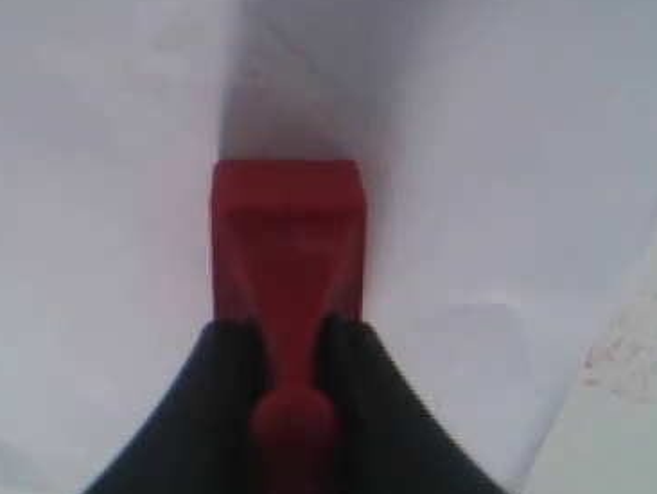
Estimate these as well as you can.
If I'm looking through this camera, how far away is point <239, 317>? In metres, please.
Roughly 0.116 metres

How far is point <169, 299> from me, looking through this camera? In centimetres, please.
Roughly 14.1 centimetres

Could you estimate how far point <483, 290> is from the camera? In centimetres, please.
Roughly 14.3 centimetres

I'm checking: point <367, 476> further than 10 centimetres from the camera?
No

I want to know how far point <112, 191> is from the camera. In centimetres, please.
Roughly 13.0 centimetres

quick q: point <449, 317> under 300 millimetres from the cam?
Yes

